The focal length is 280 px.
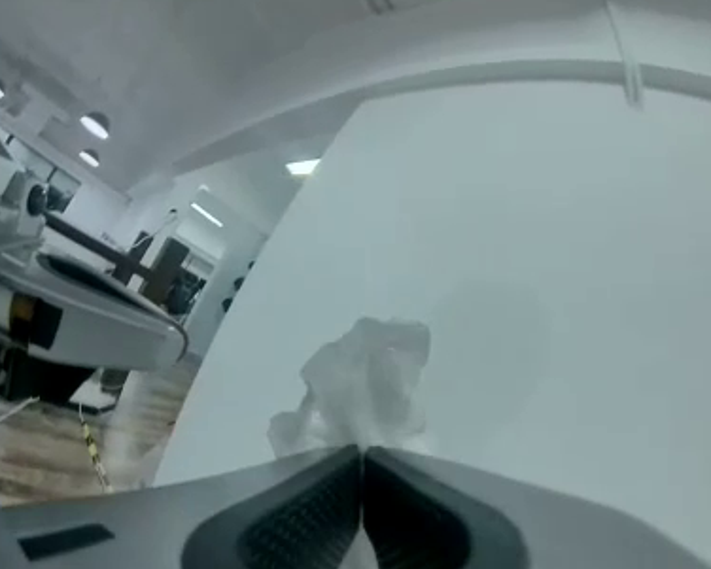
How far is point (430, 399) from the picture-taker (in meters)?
0.47

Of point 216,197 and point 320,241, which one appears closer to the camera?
point 320,241

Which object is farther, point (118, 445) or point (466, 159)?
point (118, 445)

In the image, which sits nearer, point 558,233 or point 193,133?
point 558,233

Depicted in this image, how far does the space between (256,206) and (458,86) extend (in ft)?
13.29

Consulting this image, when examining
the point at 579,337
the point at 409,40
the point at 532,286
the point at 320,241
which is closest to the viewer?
the point at 579,337

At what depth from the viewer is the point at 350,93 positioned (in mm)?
1177

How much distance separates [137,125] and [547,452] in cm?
761.9

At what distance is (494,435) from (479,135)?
0.75m

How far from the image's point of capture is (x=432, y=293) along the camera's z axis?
0.57 metres

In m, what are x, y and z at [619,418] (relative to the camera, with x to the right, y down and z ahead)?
(0.390, 0.194, 0.299)

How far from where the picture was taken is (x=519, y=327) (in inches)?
17.65

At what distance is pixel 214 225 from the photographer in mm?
4269

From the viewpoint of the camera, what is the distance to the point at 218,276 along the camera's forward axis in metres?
4.42

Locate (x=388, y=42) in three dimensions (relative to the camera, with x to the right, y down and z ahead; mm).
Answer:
(167, -1329, 1308)

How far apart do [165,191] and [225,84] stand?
72.35 inches

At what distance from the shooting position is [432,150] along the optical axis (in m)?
0.78

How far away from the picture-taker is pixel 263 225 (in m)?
4.56

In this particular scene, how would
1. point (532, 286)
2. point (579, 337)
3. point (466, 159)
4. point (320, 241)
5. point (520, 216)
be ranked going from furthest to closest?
point (320, 241), point (466, 159), point (520, 216), point (532, 286), point (579, 337)

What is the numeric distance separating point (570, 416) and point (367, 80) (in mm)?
1387

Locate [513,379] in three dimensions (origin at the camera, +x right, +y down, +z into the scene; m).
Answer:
(0.259, 0.154, 0.415)

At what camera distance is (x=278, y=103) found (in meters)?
1.65

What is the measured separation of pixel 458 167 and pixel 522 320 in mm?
444
